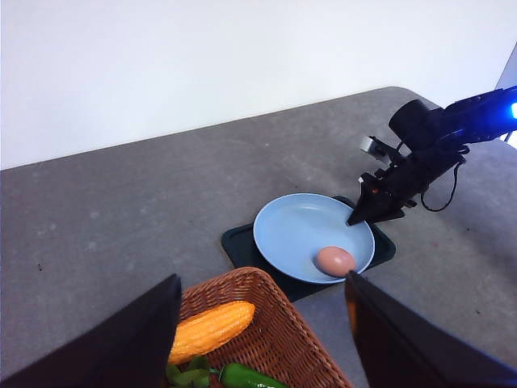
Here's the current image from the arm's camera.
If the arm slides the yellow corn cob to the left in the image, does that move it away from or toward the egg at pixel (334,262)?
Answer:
away from
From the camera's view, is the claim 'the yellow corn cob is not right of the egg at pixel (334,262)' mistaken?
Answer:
no
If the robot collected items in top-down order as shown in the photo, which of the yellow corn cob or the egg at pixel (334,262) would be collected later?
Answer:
the yellow corn cob
